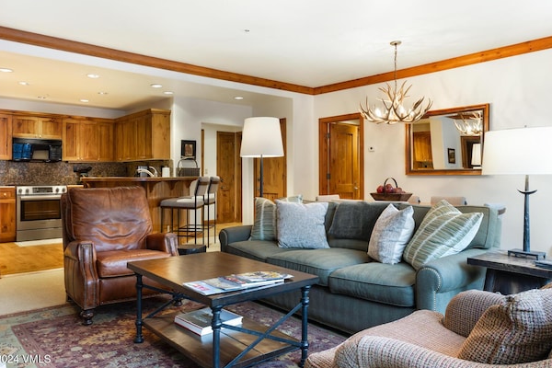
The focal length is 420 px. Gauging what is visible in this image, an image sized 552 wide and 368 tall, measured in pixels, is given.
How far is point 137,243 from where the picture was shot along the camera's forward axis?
12.1 feet

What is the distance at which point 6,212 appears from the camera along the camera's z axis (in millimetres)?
6908

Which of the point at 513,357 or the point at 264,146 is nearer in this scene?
the point at 513,357

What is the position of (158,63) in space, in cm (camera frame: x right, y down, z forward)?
(-151, -156, 536)

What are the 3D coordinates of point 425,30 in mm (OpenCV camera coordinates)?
(1560, -1599, 4318)

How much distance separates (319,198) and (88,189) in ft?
7.76

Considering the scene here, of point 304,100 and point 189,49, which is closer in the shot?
point 189,49

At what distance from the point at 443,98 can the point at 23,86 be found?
6.07m

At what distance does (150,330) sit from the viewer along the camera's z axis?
2.58 meters

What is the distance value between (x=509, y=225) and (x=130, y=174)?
6925mm

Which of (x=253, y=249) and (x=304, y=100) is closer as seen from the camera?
(x=253, y=249)

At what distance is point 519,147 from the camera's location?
2409 millimetres

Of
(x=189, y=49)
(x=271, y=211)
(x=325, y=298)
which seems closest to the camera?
(x=325, y=298)

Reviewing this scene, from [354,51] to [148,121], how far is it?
3.89 m

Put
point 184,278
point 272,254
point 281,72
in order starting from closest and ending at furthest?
point 184,278, point 272,254, point 281,72

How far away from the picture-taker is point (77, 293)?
10.2 ft

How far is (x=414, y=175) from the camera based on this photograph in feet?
18.9

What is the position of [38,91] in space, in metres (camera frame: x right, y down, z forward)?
(-3.82, -1.49, 6.71)

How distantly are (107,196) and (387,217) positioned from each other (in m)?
2.39

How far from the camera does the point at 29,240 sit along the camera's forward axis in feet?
22.8

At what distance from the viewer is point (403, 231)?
2937 mm

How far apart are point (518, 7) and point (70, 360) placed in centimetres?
443

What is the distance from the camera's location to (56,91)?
21.9ft
